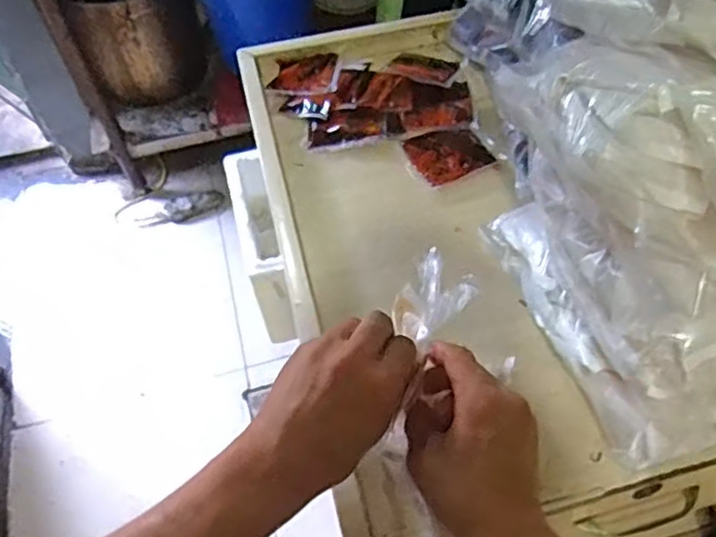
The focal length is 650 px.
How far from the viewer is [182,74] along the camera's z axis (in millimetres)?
2041

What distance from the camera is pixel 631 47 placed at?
1.254ft

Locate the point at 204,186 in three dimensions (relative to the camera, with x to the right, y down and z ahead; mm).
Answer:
(-513, -276, 2211)

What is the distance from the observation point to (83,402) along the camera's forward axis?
1.73m

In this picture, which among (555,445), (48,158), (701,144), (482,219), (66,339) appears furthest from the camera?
(48,158)

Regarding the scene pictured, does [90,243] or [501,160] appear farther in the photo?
[90,243]

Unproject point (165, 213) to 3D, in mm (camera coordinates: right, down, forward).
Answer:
(-617, -178, 2122)

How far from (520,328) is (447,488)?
0.758ft

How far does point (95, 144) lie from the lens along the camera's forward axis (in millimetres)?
2066

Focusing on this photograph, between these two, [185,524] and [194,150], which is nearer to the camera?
[185,524]

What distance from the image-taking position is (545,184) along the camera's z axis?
51.2 centimetres

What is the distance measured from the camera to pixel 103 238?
7.000ft

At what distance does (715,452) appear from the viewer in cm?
47.0

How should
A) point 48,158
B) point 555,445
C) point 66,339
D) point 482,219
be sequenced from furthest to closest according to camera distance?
point 48,158 > point 66,339 > point 482,219 > point 555,445

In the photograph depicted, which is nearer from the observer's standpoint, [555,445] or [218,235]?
[555,445]

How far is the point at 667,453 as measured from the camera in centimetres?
45.8

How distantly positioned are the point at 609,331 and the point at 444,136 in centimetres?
33.5

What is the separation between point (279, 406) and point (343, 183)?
0.35m

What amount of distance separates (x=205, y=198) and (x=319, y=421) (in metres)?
1.82

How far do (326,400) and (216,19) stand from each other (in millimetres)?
1802

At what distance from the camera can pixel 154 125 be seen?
79.93 inches

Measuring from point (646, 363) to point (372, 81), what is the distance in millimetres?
467

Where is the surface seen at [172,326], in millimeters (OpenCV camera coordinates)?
(-527, 164, 1875)
